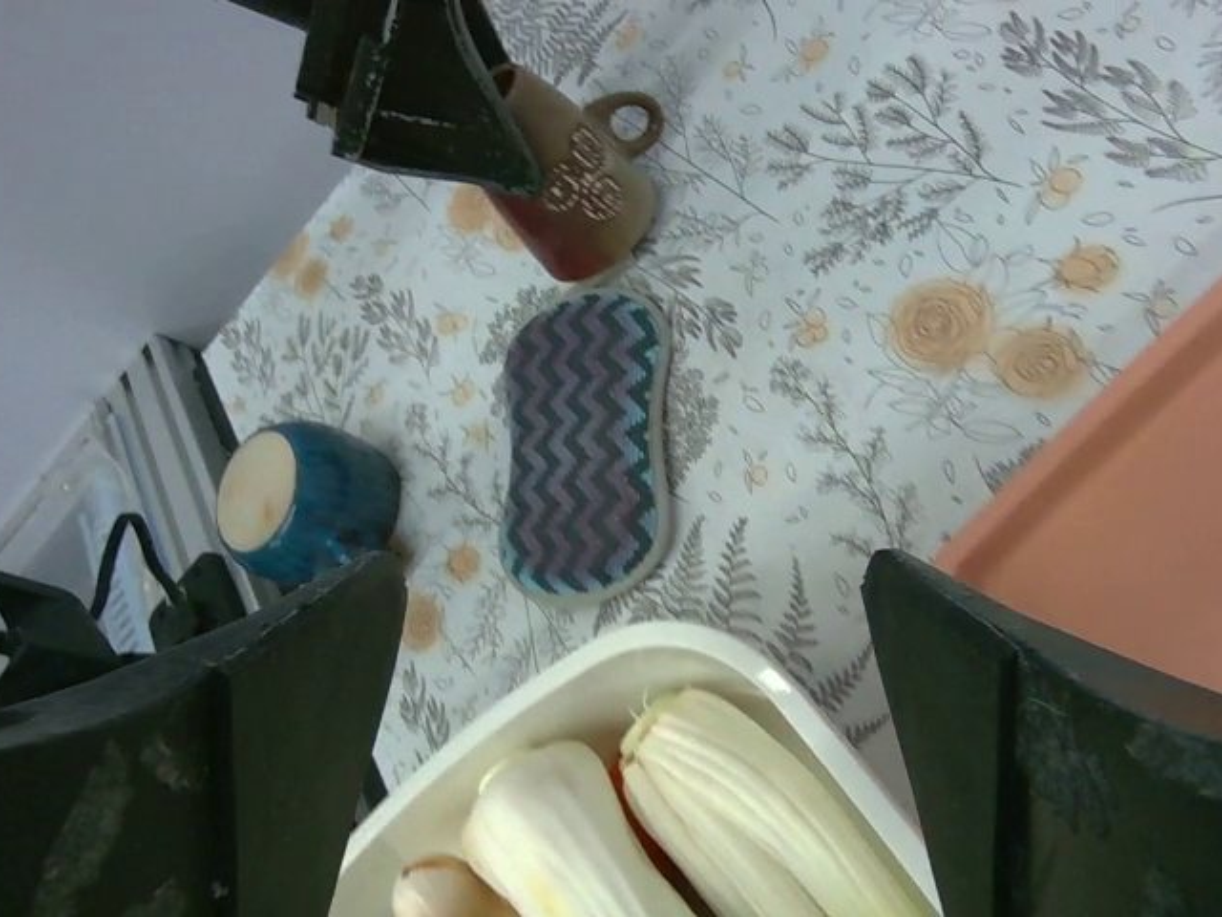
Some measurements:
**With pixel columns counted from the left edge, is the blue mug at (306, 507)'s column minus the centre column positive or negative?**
negative

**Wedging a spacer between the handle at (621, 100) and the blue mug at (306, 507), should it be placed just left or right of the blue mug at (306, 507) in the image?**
right

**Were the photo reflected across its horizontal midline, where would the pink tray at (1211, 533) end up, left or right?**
right

